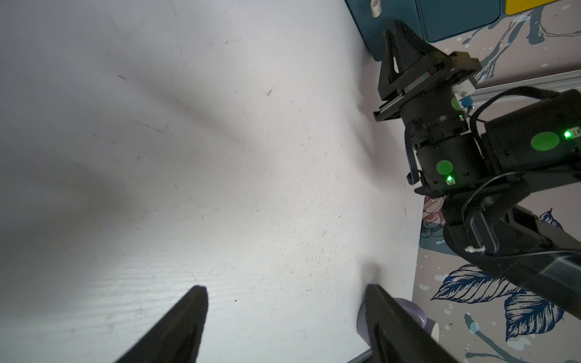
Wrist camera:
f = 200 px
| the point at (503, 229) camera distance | 206 mm |
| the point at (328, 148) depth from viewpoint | 267 mm |
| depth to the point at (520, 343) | 508 mm |
